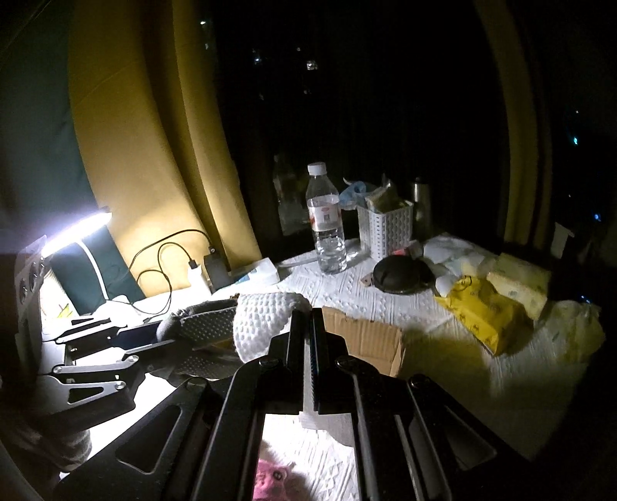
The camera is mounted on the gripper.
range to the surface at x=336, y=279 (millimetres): 475
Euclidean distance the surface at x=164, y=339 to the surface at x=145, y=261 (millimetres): 375
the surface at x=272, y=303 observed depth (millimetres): 131
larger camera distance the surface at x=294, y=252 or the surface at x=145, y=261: surface at x=294, y=252
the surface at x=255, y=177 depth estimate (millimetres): 492
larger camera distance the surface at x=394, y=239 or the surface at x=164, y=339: surface at x=394, y=239
